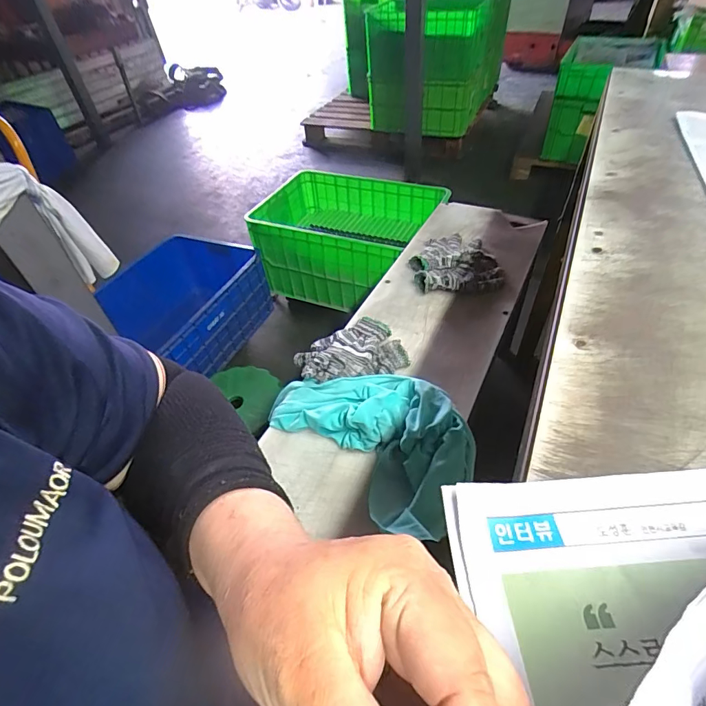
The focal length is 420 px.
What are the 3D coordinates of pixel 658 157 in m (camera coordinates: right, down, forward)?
(0.411, -0.263, 0.566)

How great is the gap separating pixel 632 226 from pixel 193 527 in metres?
0.51

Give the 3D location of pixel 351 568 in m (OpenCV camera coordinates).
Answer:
(0.000, 0.072, 0.141)

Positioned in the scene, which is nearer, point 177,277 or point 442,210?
point 442,210

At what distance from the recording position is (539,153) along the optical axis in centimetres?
227.3

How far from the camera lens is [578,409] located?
30.1 cm

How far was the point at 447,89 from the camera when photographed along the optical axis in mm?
2254

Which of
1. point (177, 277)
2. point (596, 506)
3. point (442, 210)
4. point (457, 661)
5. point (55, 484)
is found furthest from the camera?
point (177, 277)

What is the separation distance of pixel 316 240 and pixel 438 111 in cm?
152.0

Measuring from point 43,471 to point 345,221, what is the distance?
176.0 centimetres

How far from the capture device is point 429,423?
25.89 inches

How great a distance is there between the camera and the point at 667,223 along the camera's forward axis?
456 mm

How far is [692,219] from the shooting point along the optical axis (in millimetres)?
456

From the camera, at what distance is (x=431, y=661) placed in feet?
0.38

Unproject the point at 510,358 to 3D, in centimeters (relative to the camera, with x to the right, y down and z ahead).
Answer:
(56.6, 1.8, 150.5)

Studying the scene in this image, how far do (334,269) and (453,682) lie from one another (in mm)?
1369

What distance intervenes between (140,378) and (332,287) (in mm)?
1258

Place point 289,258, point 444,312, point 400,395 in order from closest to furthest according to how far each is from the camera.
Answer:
point 400,395 < point 444,312 < point 289,258

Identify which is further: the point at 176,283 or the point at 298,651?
the point at 176,283

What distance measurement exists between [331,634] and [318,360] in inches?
26.66

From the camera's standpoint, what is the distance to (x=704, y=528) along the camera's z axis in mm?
235

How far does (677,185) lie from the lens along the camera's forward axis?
0.51m

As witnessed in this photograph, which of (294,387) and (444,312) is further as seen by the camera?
(444,312)
